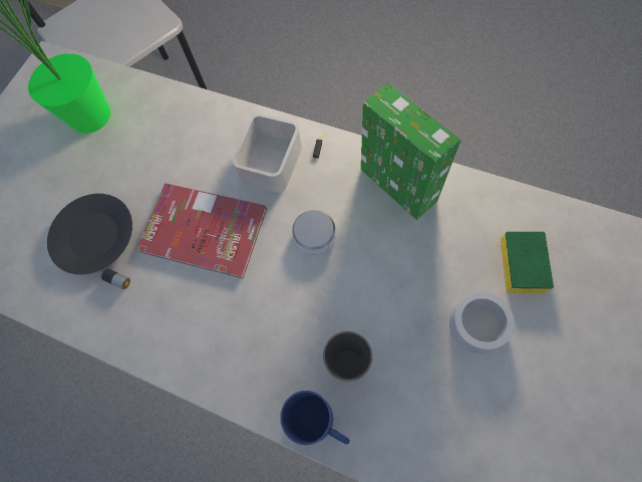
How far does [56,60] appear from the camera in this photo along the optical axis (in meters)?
0.997

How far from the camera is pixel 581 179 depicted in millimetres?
1899

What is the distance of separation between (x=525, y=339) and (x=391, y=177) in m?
0.380

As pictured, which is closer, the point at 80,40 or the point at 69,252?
the point at 69,252

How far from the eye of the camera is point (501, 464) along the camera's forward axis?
2.546 ft

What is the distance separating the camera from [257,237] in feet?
3.121

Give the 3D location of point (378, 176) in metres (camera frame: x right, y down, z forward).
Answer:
(0.116, -0.130, 0.945)

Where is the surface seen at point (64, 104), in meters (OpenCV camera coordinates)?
(-0.532, -0.282, 0.953)

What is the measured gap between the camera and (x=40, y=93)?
96.5 cm

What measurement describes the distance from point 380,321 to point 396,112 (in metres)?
0.375

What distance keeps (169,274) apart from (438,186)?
554 mm

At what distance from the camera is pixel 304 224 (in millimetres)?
918

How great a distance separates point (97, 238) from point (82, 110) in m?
0.281

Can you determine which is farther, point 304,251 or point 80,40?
point 80,40

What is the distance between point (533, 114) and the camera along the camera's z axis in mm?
2024

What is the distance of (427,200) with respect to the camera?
0.888 metres

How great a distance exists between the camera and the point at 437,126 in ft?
2.505

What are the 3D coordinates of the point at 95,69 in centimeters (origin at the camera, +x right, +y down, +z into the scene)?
(-56.1, -42.6, 114.6)

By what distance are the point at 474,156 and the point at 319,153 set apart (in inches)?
45.92

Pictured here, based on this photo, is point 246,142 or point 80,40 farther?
point 80,40

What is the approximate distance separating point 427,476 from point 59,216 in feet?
2.878
